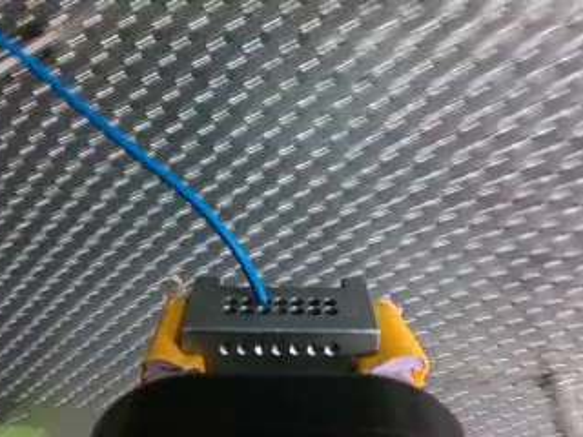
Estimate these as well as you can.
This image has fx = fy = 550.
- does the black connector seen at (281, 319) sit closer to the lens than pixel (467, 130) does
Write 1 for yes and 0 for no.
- 1
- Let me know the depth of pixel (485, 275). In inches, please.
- 14.3 in
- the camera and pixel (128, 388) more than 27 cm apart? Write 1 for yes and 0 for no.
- 1
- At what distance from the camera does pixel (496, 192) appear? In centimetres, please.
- 32.9 cm
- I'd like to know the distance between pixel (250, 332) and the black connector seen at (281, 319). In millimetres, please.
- 7 mm
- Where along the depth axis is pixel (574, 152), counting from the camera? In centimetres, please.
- 31.0 cm
